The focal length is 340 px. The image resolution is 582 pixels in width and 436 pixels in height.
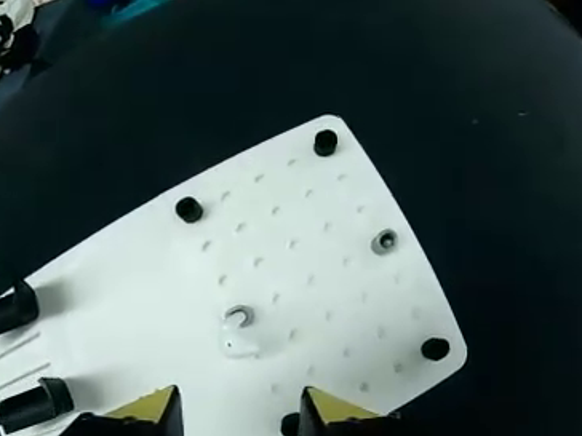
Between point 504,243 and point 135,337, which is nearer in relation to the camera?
point 135,337

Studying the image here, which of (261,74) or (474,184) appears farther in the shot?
(261,74)

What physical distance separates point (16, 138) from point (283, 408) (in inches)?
11.08

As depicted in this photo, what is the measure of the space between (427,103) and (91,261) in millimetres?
231

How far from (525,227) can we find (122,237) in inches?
9.70

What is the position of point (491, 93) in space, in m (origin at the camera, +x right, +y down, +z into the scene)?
(0.153, -0.097, 0.210)

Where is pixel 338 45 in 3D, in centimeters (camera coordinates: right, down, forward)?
(3.7, -12.3, 21.7)

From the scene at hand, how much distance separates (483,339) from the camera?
0.162m

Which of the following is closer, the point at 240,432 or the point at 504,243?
the point at 240,432

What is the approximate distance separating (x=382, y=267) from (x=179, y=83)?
0.567 feet

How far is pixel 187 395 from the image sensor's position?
0.147 m

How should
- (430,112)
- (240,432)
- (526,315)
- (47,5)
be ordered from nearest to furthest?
(240,432) → (526,315) → (430,112) → (47,5)

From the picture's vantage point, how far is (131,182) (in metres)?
0.188

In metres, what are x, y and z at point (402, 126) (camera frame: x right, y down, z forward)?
(0.070, -0.058, 0.198)

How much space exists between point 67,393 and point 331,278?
158mm

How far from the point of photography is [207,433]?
0.465 ft

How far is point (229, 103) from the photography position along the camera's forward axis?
0.665 ft

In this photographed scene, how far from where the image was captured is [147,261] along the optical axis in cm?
16.6

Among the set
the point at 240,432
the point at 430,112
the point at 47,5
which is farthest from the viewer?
the point at 47,5

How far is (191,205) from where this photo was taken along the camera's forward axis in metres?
0.164

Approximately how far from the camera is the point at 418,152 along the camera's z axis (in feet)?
0.633

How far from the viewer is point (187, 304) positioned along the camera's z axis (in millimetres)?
160

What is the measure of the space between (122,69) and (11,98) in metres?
0.127
